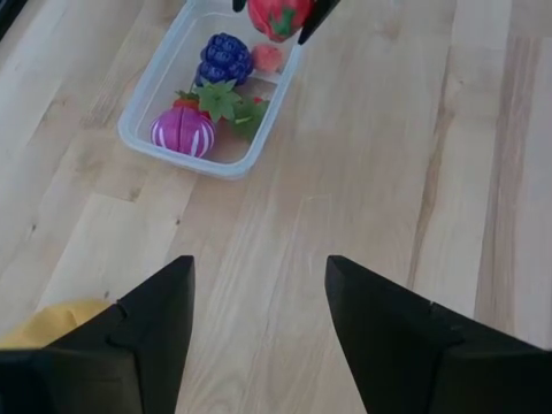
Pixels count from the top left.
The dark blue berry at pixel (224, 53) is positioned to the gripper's left.
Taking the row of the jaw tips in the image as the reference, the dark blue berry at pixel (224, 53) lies above it.
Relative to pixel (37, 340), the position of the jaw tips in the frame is higher.
